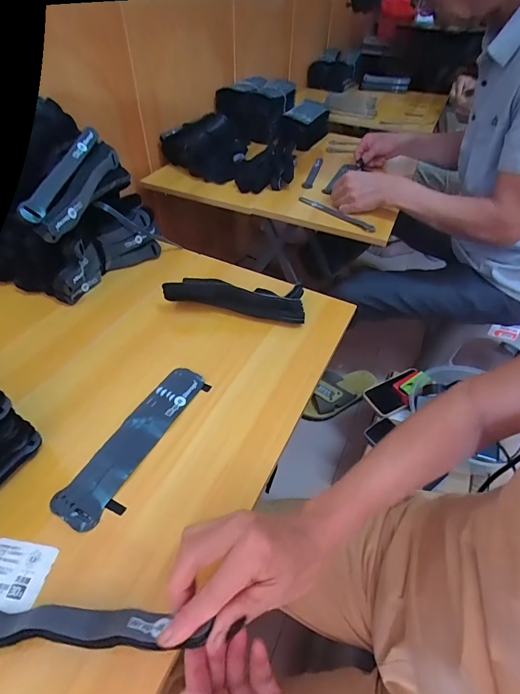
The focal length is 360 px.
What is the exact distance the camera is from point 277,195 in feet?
2.660

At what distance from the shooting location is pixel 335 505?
29.3cm

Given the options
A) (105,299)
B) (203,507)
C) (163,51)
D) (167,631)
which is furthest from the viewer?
(163,51)

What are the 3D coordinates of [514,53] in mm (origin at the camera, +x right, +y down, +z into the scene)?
(434, -500, 607)

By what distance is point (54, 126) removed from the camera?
1.771 feet

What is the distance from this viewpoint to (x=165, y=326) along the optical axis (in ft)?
1.718

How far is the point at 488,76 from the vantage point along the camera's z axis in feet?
2.130

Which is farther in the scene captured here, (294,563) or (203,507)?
(203,507)

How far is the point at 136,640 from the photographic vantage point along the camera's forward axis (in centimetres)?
24.0

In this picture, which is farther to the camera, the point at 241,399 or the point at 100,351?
the point at 100,351

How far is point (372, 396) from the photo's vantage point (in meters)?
0.821

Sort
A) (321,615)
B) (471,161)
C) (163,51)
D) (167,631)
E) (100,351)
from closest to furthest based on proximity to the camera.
(167,631) < (321,615) < (100,351) < (471,161) < (163,51)

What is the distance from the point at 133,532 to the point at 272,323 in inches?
12.40

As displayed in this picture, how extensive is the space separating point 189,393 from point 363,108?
132.5 centimetres

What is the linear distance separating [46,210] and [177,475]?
37.4 cm

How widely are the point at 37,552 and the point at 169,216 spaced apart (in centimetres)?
123.8

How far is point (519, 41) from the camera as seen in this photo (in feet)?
1.946

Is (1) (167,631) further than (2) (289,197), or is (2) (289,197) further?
(2) (289,197)

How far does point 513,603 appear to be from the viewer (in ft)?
0.801

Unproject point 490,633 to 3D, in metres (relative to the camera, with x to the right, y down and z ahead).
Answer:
(0.172, 0.214, 0.266)

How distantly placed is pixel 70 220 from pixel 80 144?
0.466ft

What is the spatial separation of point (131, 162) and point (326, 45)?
1.078 meters

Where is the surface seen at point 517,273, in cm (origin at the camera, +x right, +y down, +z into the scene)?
(53.4, -15.3, 73.9)
